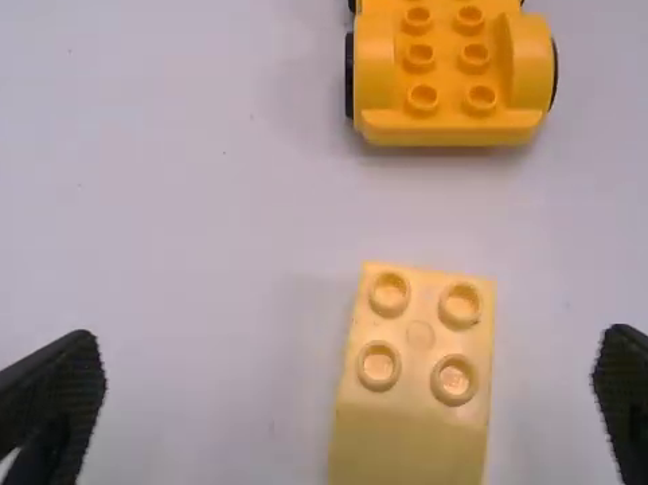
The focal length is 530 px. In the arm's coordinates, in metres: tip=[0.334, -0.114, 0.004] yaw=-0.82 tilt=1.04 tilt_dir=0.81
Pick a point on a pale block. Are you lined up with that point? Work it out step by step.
Pale block: pixel (417, 378)
Spot straight below the gripper: (354, 367)
Offset right in the picture ≈ 0.012 m
Offset up in the picture ≈ -0.002 m
Picture right, in the arm's axes = (cos(yaw), sin(yaw)) = (cos(-0.82), sin(-0.82)) = (0.682, -0.731)
Picture up, in the arm's axes = (-sin(yaw), cos(yaw)) = (0.731, 0.682)
Move = offset right × picture right + offset up × picture up = 0.012 × (0.682, -0.731) + (-0.002) × (0.731, 0.682) = (0.007, -0.010) m
Target = tip + move = (0.334, -0.114) + (0.007, -0.010) = (0.341, -0.124) m
Length of the move = √(0.007² + (-0.010)²) = 0.012 m
Lined up (within 0.02 m)? 0.012 < 0.02, so yes
